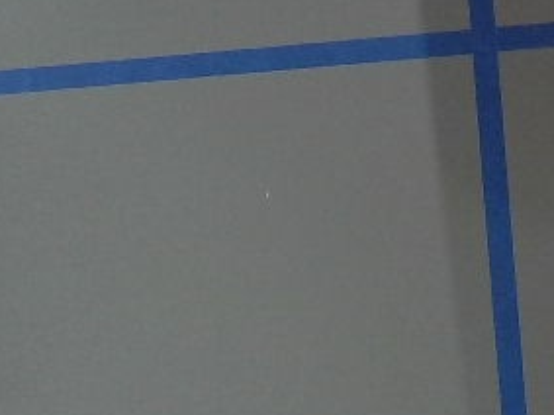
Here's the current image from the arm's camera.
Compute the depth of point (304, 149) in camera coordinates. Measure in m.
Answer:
0.365 meters
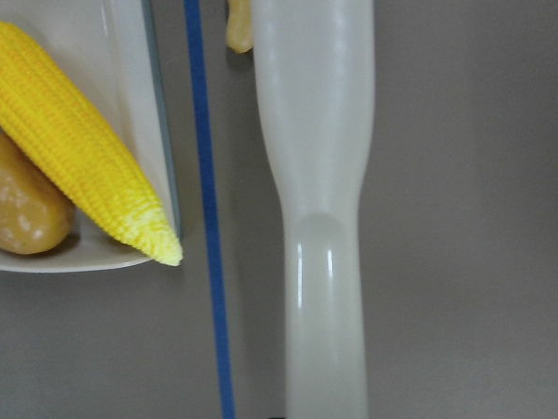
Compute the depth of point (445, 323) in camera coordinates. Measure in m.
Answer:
0.286 meters
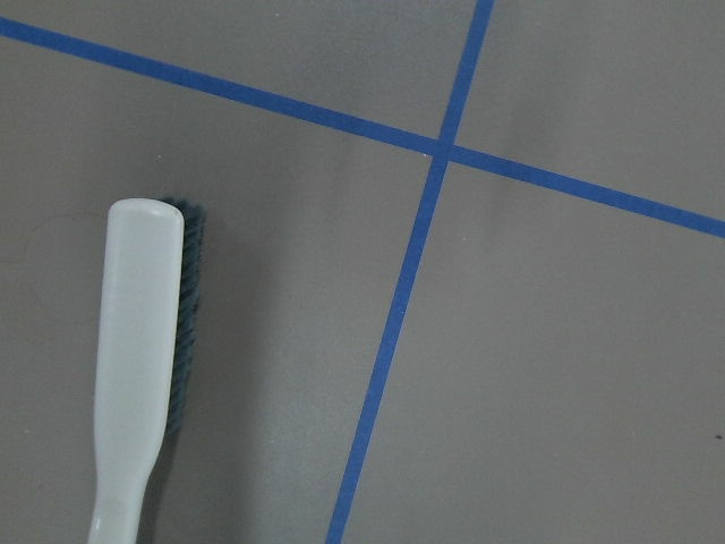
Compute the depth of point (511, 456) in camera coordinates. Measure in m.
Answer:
0.342 meters
